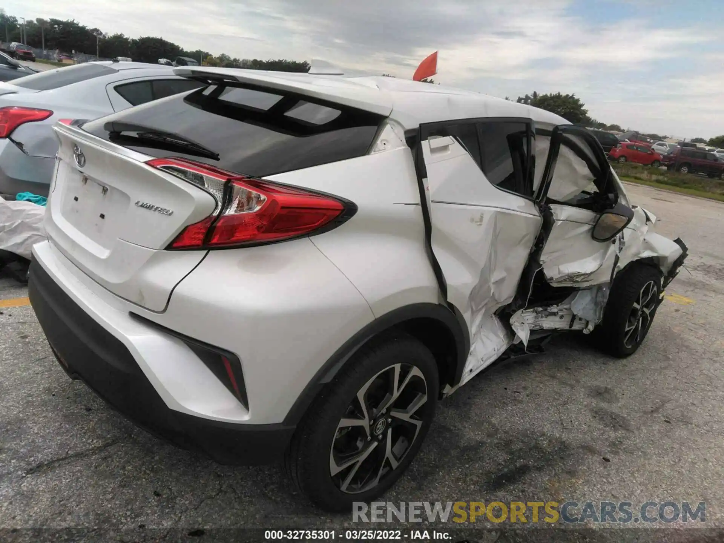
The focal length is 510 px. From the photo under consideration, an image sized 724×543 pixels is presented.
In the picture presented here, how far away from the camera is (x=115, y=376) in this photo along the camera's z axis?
1.72 metres

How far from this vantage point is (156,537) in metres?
1.88

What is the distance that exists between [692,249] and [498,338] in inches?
275

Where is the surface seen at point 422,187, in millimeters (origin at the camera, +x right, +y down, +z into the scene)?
(238, -330, 2020)

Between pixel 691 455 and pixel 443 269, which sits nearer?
pixel 443 269

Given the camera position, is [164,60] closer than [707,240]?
No

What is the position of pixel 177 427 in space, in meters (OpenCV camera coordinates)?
(-0.60, 0.50, 1.65)

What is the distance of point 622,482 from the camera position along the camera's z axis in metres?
2.53

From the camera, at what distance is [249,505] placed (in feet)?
6.84

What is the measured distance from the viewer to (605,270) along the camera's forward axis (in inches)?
134

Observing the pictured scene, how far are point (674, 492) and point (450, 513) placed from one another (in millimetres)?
1193

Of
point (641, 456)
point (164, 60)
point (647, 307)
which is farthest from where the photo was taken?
point (164, 60)

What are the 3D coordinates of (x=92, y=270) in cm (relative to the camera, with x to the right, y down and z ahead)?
(-101, 0, 192)

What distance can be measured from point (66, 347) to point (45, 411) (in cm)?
76

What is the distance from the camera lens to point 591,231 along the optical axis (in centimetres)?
329

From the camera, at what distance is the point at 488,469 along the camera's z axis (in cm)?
248

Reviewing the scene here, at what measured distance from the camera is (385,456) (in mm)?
2148

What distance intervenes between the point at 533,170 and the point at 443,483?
1.71m

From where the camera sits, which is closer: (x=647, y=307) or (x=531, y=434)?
(x=531, y=434)

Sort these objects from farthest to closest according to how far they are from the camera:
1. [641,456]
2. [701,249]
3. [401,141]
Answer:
[701,249], [641,456], [401,141]

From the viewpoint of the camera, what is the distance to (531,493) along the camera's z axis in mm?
2361

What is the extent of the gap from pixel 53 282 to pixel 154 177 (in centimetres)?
79

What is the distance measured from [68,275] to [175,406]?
844 millimetres
